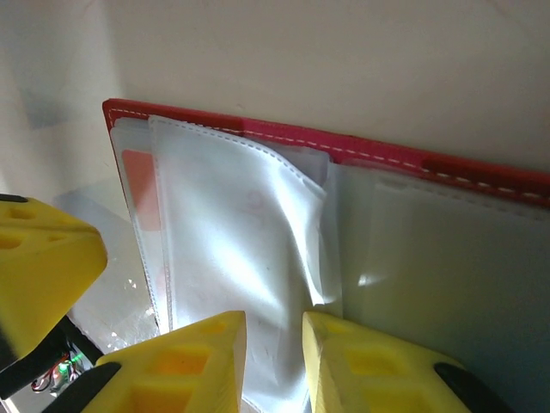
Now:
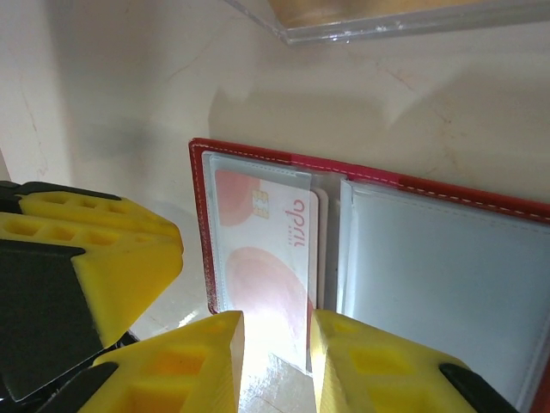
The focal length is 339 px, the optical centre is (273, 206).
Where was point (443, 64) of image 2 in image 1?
out of view
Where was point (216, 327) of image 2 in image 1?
on the gripper
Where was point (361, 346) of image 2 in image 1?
on the gripper
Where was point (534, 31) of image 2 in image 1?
out of view
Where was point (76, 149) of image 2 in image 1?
out of view
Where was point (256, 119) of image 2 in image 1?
[191, 63]
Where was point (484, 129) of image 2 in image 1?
out of view
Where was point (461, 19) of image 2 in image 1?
out of view
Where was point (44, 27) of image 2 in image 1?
out of view
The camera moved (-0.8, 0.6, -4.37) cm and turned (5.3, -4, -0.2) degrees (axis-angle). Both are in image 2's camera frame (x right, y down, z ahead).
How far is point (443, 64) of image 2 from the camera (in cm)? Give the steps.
In image 1: out of view, so can't triangulate
Depth ≈ 8.6 cm
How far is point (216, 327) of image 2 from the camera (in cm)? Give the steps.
In image 1: it moves with the camera, so can't triangulate
Depth ≈ 8.0 cm
